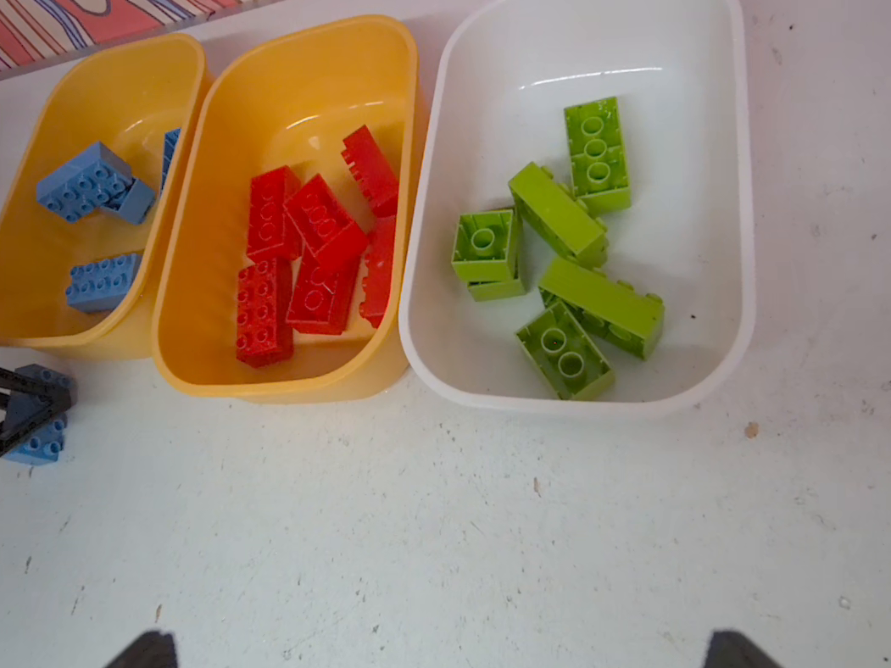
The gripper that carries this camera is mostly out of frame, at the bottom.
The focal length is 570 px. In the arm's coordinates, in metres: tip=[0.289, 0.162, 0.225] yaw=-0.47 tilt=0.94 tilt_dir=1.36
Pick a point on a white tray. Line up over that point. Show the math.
White tray: at (666, 41)
Going straight down, the gripper lands at: (575, 627)
Gap right in the picture ~ 0.092 m
Gap up in the picture ~ 0.304 m
Picture right, in the arm's axes = (cos(yaw), sin(yaw)) = (cos(-0.47), sin(-0.47)) = (0.892, -0.453)
Picture up, in the arm's axes = (-sin(yaw), cos(yaw)) = (0.453, 0.892)
Move = gap right * picture right + gap up * picture up = 0.092 * (0.892, -0.453) + 0.304 * (0.453, 0.892) = (0.220, 0.229) m
New position = tip + move = (0.289, 0.162) + (0.220, 0.229) = (0.509, 0.391) m
Distance to move = sqrt(0.220**2 + 0.229**2) = 0.318 m
Lined up already (within 0.02 m)? 0.318 >= 0.02, so no
